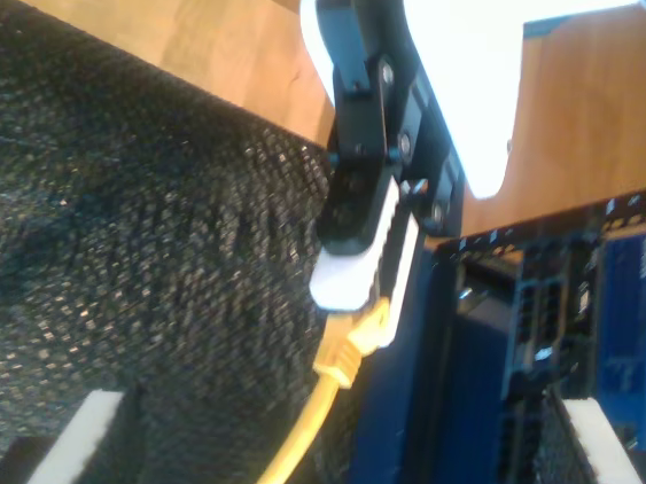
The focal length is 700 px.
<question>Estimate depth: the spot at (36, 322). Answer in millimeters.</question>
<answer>498 millimeters.</answer>
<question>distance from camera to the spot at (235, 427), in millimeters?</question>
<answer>567 millimeters.</answer>
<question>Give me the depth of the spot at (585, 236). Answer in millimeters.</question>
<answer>571 millimeters.</answer>
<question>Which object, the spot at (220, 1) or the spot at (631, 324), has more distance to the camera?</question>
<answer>The spot at (220, 1).</answer>
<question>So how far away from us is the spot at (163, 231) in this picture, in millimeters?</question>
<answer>549 millimeters.</answer>
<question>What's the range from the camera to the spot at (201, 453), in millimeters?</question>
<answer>550 millimeters.</answer>
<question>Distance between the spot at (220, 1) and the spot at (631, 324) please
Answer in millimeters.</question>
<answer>498 millimeters.</answer>
